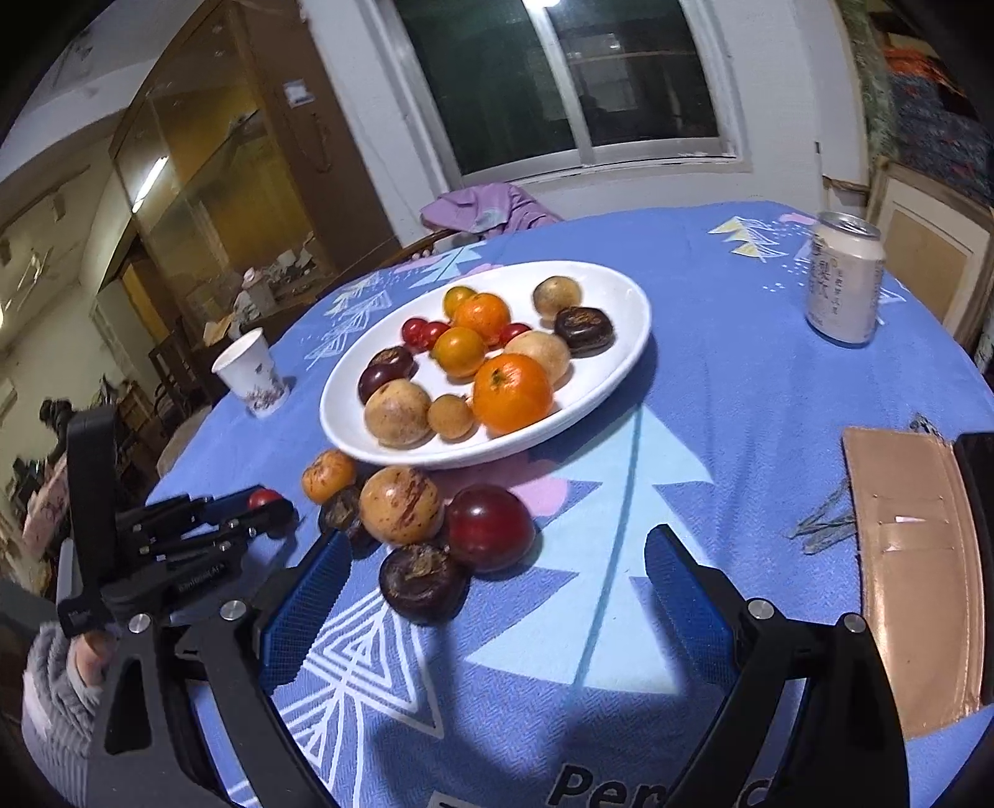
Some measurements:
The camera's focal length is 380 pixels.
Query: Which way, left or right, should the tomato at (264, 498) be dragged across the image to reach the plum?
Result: right
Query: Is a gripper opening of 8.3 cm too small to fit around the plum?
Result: No
